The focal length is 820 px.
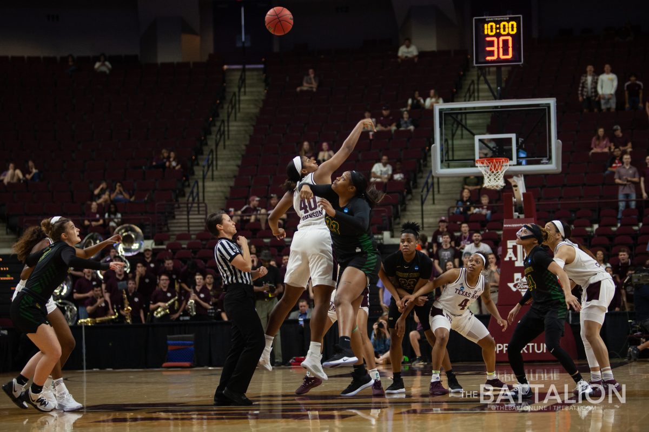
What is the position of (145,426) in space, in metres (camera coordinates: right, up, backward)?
(-1.50, -1.77, -6.89)

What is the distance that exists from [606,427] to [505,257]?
780 centimetres

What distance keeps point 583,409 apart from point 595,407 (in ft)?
0.53

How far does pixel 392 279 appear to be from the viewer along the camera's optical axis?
356 inches

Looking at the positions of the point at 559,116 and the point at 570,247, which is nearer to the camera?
the point at 570,247

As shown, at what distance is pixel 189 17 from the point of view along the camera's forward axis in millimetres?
29984

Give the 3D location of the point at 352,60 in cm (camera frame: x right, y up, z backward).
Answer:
(94, 517, -2727)

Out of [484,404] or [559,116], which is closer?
[484,404]

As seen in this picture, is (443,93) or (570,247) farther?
(443,93)

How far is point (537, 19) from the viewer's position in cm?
2914

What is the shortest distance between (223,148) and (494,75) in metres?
8.65

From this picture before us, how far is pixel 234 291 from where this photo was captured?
804cm

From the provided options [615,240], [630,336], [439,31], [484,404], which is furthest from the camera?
[439,31]

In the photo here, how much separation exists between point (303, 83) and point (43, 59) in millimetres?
10197

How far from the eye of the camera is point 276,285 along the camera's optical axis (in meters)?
15.2

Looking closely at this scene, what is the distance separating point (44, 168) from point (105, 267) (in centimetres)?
1614

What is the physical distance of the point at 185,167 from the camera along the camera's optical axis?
2300cm

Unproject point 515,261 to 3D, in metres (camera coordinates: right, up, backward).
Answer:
(3.17, -0.76, -13.66)

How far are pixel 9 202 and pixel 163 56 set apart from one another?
10221 millimetres

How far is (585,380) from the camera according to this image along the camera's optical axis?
9.73m

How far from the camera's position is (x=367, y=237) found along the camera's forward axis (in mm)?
8344

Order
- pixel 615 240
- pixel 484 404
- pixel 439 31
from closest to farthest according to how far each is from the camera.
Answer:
pixel 484 404 → pixel 615 240 → pixel 439 31

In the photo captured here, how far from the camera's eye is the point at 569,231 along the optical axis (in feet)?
27.5
